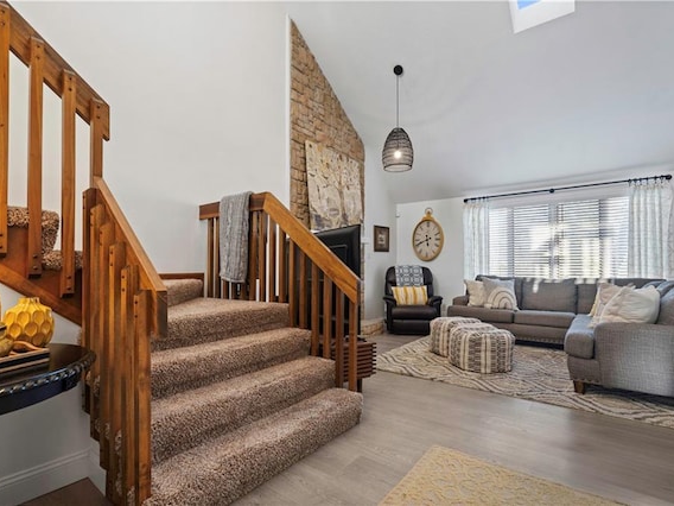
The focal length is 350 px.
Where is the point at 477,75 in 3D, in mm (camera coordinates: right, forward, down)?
(1737, 4269, -2186)

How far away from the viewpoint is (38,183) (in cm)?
166

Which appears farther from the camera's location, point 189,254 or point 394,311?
point 394,311

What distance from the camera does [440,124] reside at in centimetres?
499

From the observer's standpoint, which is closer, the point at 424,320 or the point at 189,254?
the point at 189,254

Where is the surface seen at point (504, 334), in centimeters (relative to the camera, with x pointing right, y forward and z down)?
(168, 345, 81)

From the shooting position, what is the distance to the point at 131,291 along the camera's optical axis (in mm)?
1406

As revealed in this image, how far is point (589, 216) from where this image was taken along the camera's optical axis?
16.2 ft

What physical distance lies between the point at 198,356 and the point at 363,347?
4.07ft

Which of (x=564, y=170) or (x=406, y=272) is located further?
(x=406, y=272)

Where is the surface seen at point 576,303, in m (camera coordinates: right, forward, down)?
(3.29, 4.73, 0.69)

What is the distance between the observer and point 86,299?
5.75ft

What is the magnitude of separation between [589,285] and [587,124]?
6.96 ft

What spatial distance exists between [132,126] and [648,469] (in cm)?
404

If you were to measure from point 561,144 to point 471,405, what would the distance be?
3.84 metres

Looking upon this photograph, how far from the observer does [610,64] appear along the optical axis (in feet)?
12.1

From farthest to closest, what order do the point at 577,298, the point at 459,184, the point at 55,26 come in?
1. the point at 459,184
2. the point at 577,298
3. the point at 55,26

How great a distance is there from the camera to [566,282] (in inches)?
192

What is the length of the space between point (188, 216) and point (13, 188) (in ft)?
4.14

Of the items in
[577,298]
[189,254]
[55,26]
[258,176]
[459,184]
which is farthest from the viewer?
[459,184]

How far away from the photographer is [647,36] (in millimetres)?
3394

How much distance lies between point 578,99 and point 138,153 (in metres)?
4.74

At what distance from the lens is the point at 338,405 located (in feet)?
7.08
